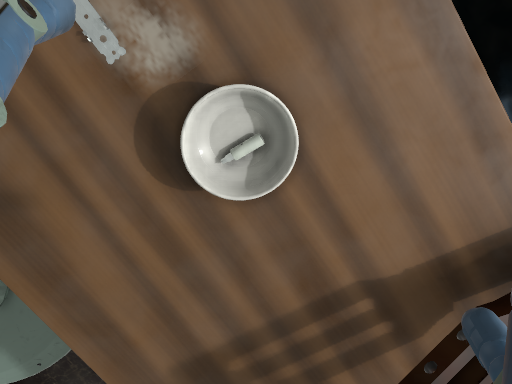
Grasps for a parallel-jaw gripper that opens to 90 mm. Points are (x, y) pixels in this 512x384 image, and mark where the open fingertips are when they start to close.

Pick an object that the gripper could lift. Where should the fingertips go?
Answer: [[219, 72], [299, 161]]

